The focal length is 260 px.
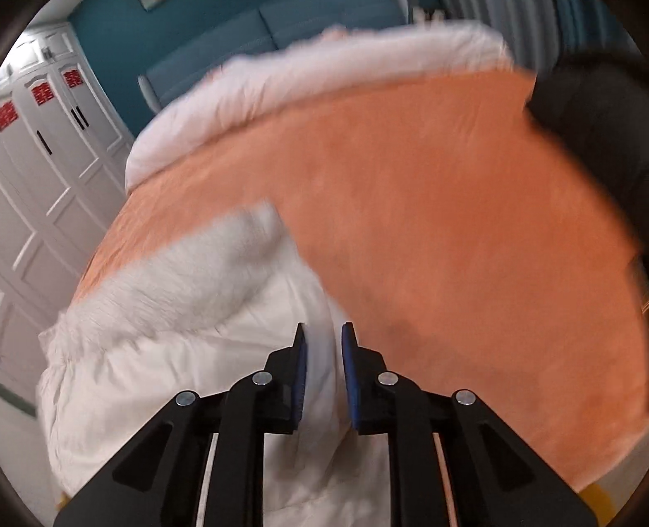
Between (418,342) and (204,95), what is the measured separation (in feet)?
3.308

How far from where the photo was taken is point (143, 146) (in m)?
0.802

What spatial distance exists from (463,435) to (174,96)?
1.995m

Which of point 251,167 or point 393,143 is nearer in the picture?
point 393,143

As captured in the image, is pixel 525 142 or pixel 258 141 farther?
pixel 258 141

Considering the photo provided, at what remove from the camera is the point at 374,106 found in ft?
1.788

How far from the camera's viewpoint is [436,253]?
9.24 inches

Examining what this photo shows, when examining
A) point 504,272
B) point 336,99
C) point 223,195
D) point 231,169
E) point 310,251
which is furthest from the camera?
point 336,99

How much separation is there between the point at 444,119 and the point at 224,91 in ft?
2.397

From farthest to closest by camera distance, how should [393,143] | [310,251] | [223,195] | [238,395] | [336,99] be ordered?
1. [336,99]
2. [223,195]
3. [393,143]
4. [310,251]
5. [238,395]

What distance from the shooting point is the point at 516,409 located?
0.124m

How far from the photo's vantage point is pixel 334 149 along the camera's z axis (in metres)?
0.443

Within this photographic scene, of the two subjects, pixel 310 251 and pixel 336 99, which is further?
pixel 336 99

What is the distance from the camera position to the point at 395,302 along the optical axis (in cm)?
21.8

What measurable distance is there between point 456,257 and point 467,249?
0.016 meters

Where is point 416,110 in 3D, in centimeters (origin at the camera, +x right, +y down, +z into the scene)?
(20.2, -33.6, 46.6)

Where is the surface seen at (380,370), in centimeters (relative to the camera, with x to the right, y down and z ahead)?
(2.0, 3.7, 8.2)

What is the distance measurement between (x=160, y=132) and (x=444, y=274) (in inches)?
42.87

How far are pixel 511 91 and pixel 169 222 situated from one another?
3.162 feet

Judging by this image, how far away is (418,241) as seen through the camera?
0.252 metres

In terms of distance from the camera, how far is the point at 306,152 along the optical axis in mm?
473

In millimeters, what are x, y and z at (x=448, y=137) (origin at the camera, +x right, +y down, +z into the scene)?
(210, -216, 362)

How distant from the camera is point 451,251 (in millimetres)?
231
